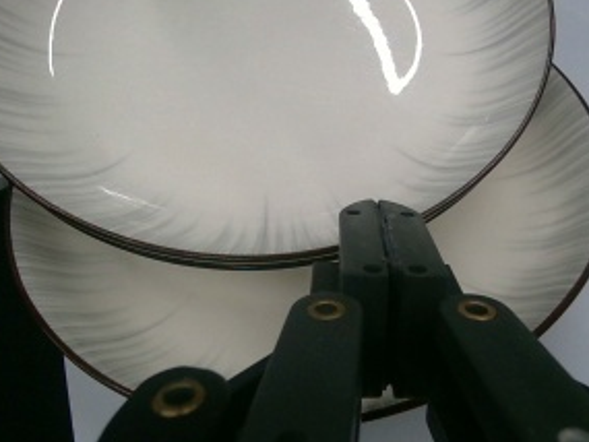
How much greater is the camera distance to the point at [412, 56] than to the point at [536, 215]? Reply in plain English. My estimate is 58 mm.
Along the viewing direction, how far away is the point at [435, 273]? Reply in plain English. The point at [435, 273] sits about 75 mm away.
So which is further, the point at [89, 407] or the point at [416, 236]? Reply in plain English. The point at [89, 407] is further.
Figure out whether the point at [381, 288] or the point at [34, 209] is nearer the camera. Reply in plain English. The point at [381, 288] is closer to the camera.
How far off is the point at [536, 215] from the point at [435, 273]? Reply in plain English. Around 72 mm, point to point.
